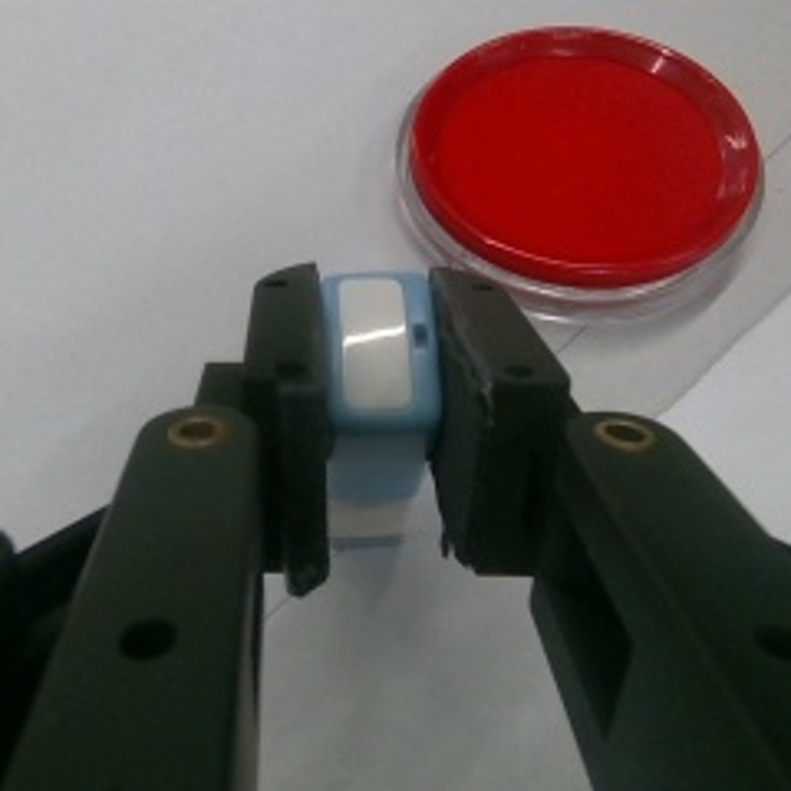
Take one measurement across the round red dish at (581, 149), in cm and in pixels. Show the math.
True span: about 7.5 cm
Opposite edges: (417, 106), (748, 216)
Span in the image = sqrt((748 - 417)^2 + (216 - 106)^2) = 349 px
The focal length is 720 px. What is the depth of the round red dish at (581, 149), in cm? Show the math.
Distance = focal length * true span / span in the image = 720 * 7.5 / 349 = 15.5 cm
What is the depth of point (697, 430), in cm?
14.2
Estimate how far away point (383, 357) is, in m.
0.103
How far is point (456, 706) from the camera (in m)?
0.123
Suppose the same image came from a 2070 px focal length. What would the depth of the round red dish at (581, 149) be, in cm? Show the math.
Distance = focal length * true span / span in the image = 2070 * 7.5 / 349 = 44.5 cm
